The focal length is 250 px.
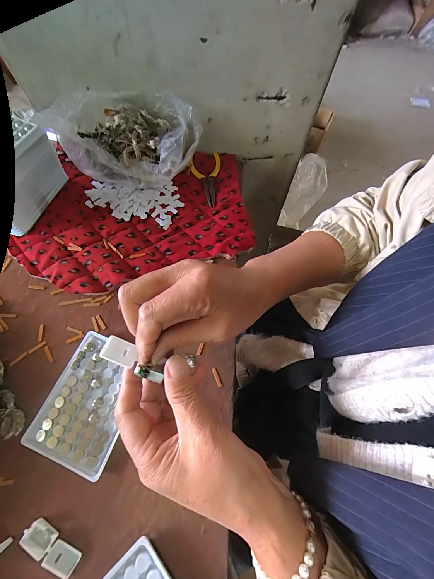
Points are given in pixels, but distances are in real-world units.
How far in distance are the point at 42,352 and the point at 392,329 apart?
365 mm

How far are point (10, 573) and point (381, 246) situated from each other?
49.8 centimetres

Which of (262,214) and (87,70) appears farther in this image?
(262,214)

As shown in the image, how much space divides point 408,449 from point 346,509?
0.06 m

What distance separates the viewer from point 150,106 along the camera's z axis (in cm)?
36.5

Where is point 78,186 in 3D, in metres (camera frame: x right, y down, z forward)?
(-0.220, -0.163, 0.394)

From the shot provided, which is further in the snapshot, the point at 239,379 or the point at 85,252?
the point at 239,379

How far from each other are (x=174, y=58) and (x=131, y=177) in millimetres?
156

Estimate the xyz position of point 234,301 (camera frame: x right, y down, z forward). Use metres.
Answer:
(0.015, 0.010, 0.211)

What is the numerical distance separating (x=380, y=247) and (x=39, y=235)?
45.5 centimetres

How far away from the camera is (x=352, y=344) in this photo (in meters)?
0.21

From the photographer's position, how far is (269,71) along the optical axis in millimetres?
314

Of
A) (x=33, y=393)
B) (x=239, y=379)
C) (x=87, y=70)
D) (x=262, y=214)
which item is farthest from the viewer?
(x=262, y=214)

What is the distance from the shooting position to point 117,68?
32.3 cm

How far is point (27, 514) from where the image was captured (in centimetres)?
24.3

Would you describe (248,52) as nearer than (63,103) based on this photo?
Yes

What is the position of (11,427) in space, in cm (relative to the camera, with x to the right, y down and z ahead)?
(-22.0, 14.7, 26.6)

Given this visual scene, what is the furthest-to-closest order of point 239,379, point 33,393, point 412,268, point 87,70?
point 239,379
point 87,70
point 33,393
point 412,268

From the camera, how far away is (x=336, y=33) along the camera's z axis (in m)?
0.29

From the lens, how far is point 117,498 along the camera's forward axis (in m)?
0.25

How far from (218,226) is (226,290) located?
0.20 m

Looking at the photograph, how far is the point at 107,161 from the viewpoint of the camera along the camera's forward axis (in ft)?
1.18

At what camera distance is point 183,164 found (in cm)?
38.6
